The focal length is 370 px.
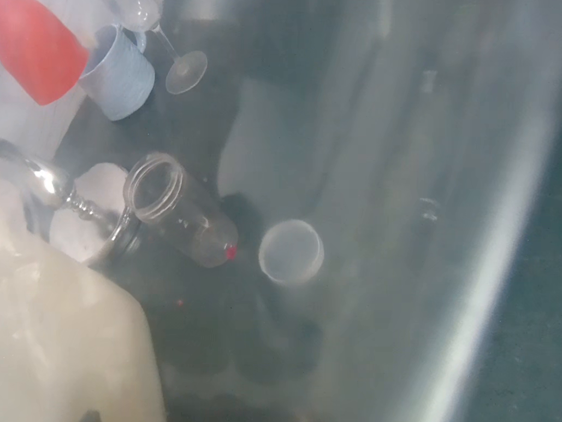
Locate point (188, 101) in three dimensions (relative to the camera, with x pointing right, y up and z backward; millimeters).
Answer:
(-122, 132, -465)

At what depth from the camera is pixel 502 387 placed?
0.843 ft

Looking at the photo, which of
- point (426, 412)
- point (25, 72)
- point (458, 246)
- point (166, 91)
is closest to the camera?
point (426, 412)

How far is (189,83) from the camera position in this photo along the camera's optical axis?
476 mm

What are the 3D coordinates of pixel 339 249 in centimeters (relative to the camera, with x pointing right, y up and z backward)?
(4.5, -3.0, -32.3)

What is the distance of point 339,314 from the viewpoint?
0.301 meters

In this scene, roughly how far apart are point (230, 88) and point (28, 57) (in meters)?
0.226

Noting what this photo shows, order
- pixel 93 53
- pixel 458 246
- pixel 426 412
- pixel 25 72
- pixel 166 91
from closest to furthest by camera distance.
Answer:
pixel 426 412 → pixel 458 246 → pixel 25 72 → pixel 93 53 → pixel 166 91

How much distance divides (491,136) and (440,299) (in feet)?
0.417

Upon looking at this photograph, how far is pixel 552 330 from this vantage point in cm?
26.4

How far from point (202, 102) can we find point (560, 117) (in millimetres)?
329

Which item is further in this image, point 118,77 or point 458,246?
point 118,77

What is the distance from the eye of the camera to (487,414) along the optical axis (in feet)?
0.829

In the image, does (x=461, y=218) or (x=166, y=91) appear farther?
(x=166, y=91)

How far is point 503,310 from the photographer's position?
0.275 m

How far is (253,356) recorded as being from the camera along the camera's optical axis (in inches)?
11.99

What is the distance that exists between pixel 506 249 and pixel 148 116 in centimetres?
39.5

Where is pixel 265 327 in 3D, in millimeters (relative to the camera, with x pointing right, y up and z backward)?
(-15, -92, -312)

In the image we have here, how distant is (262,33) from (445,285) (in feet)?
1.136

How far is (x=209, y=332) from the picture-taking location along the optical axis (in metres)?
0.325

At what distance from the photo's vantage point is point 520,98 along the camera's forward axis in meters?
0.335

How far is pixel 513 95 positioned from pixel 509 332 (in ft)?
0.564

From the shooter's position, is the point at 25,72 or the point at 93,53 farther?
the point at 93,53
